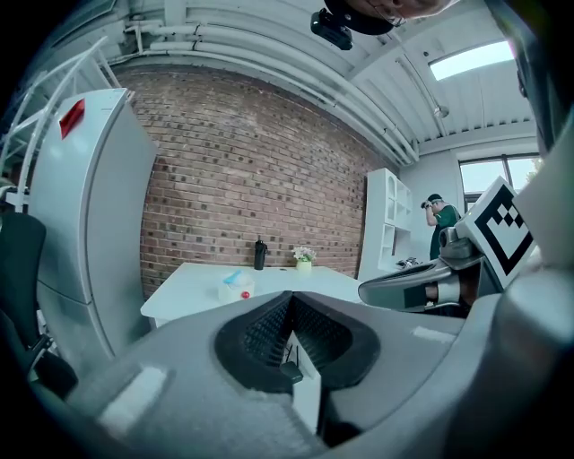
farther target (the box at (236, 287), the surface at (396, 224)) ... The surface at (396, 224).
camera-to-surface at (195, 185) distance ... 80 cm.
which farther the surface at (246, 187) vs the surface at (345, 210) ... The surface at (345, 210).
dist the box at (236, 287) to the surface at (396, 224) ... 184 cm.
foreground pick, the surface at (273, 129) vs the surface at (204, 120) ... The surface at (204, 120).
the surface at (235, 211) z distance from camera ... 93 cm.
